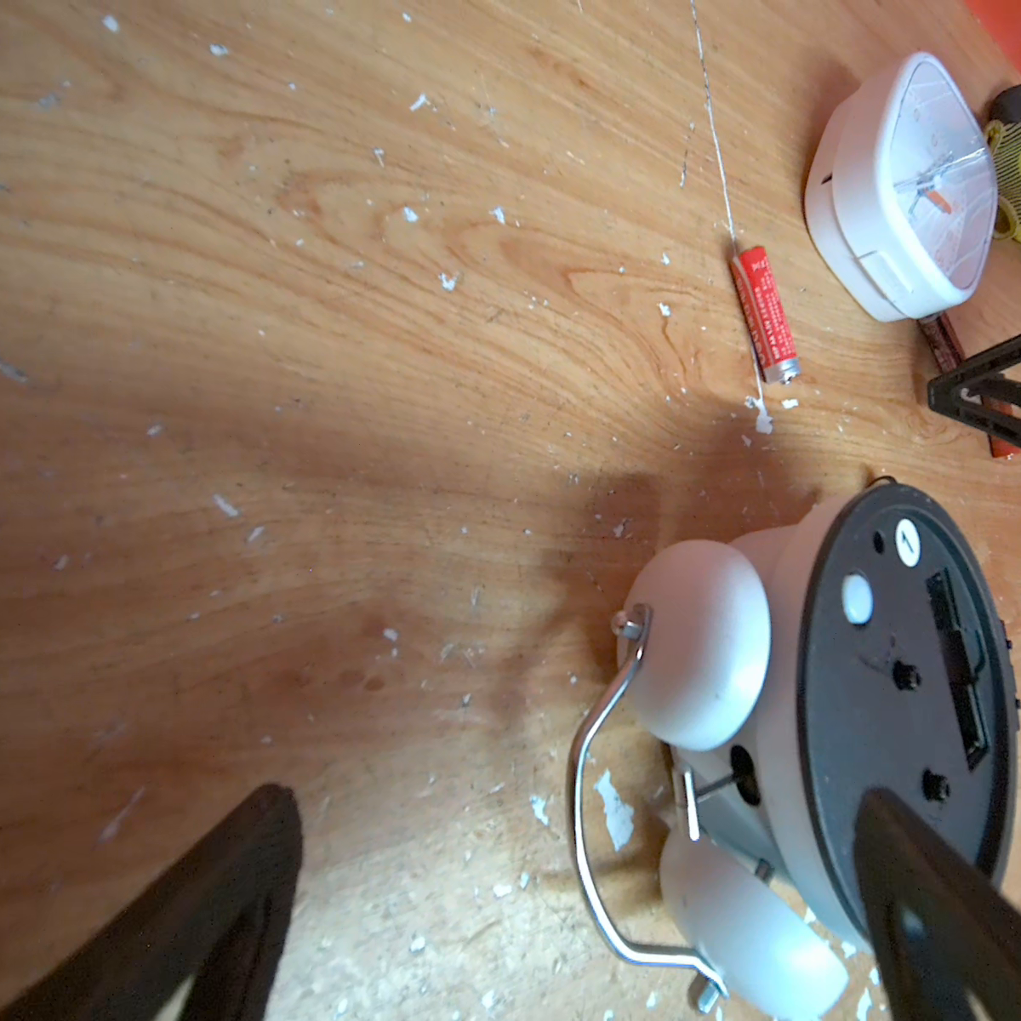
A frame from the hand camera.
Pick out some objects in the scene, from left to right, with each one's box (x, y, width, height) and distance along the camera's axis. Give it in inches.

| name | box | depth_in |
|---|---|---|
| red battery | [731, 247, 69, 137] | 8.6 |
| white plastic clock | [805, 53, 192, 269] | 9.9 |

